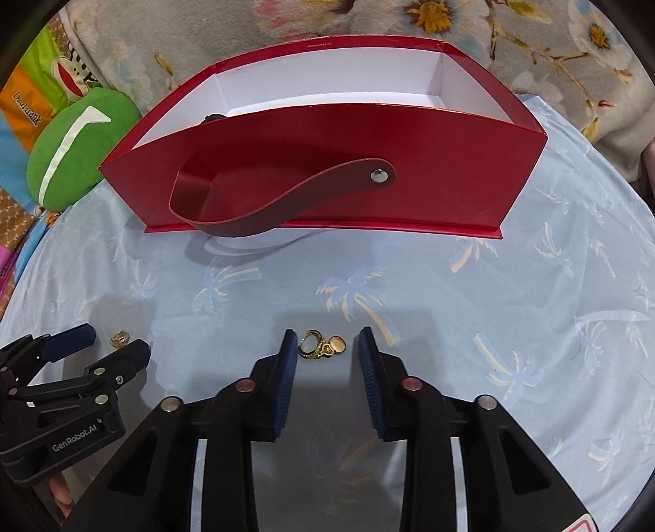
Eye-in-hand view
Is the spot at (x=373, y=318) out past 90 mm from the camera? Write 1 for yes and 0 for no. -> 1
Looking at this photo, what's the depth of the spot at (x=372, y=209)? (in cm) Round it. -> 16 cm.
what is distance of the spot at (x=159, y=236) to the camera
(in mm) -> 201 mm.
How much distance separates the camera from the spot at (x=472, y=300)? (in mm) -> 134 mm.
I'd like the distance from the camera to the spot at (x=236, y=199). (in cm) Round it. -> 16 cm.
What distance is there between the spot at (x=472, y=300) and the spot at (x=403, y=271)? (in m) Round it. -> 0.05 m.
